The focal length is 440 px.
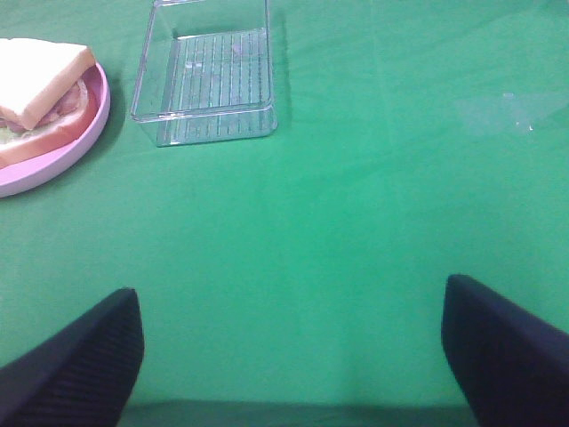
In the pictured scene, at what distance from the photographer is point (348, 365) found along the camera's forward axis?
1.028 feet

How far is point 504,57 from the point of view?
1.535 feet

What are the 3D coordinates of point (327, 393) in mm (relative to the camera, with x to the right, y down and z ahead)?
(29, 134, 305)

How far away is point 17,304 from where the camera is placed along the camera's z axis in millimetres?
364

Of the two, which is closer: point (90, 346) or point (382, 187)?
point (90, 346)

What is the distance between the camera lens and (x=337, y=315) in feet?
1.093

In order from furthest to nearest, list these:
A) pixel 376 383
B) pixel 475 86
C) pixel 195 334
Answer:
pixel 475 86 > pixel 195 334 > pixel 376 383

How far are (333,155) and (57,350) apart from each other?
35.0 centimetres

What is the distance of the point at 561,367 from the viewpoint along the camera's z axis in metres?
0.074

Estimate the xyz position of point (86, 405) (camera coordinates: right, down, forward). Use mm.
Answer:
(-40, 42, 90)

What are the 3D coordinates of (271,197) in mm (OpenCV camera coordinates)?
(-12, 0, 398)

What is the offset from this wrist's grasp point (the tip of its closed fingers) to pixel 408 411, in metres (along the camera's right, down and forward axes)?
(0.081, 0.110, 0.174)

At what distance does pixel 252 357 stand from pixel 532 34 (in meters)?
0.442

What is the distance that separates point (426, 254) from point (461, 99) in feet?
0.586

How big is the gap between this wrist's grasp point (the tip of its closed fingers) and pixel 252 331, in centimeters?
22.5

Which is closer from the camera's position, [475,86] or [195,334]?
[195,334]

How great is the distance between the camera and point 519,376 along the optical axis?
86 mm

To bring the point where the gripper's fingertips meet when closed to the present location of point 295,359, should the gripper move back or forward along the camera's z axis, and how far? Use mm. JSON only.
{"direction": "forward", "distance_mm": 199}

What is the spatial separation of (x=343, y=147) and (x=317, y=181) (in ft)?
0.151

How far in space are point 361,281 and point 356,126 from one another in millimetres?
161

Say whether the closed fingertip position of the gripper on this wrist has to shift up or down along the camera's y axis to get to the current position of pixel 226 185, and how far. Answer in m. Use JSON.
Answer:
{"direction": "up", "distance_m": 0.042}

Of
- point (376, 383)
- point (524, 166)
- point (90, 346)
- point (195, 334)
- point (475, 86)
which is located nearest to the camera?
point (90, 346)

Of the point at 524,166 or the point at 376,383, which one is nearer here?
the point at 376,383

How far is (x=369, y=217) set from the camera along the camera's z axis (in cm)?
37.6

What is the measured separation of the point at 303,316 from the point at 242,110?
19.3cm

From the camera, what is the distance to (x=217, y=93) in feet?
1.575

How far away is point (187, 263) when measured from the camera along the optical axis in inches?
14.56
